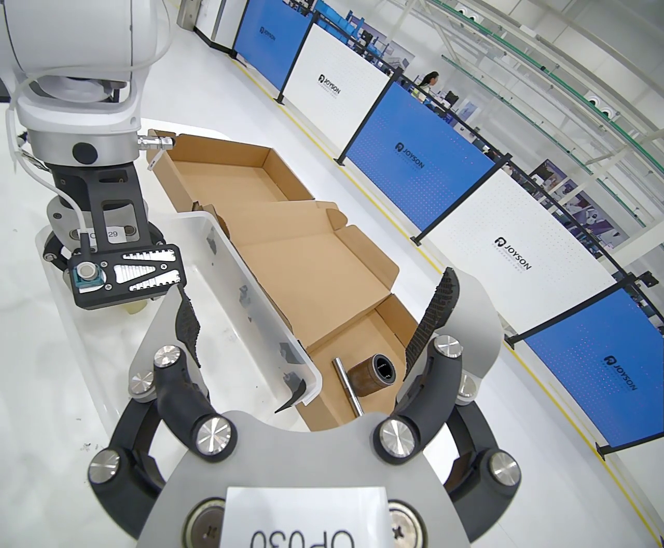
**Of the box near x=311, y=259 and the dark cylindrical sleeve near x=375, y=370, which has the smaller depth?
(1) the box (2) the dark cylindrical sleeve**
2

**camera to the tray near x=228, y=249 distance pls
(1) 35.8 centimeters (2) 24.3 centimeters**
1

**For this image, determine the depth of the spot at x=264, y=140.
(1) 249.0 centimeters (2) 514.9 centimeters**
1

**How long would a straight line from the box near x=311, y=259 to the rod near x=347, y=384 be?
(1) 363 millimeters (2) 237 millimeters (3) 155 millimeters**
2

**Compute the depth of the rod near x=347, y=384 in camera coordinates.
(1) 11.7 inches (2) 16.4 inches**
2

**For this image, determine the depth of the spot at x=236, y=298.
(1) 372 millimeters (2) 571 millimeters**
1

